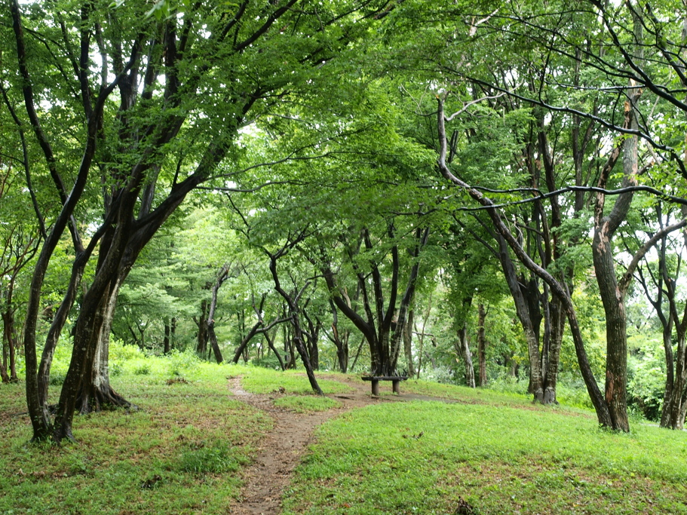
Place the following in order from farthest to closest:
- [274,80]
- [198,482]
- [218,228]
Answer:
[218,228]
[274,80]
[198,482]

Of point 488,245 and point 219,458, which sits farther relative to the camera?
point 488,245

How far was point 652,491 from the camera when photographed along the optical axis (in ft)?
17.5

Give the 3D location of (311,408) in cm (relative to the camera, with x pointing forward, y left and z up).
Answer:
(1126, 72, -344)

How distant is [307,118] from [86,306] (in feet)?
16.7

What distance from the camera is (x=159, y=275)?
80.9 ft

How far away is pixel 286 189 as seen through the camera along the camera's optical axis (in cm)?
1101

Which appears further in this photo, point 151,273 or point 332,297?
point 151,273

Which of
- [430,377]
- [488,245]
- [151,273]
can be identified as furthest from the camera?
[430,377]

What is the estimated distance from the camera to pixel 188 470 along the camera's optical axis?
6.31 metres

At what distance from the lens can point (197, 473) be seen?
6236 mm

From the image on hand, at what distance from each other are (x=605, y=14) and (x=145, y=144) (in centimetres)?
582

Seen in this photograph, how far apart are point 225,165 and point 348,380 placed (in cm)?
1045

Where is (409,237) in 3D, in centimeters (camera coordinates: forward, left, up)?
(1525, -206, 61)

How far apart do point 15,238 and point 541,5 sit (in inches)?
512

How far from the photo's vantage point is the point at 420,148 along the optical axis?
11.0m

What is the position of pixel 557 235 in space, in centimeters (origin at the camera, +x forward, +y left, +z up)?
(1397, -613, 62)

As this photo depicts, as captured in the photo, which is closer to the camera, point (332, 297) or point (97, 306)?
point (97, 306)

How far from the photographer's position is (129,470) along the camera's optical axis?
613 centimetres

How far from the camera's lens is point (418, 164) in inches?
438

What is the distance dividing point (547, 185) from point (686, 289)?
36.5ft

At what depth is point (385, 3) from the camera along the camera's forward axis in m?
7.81

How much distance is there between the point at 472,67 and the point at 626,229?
8350 millimetres
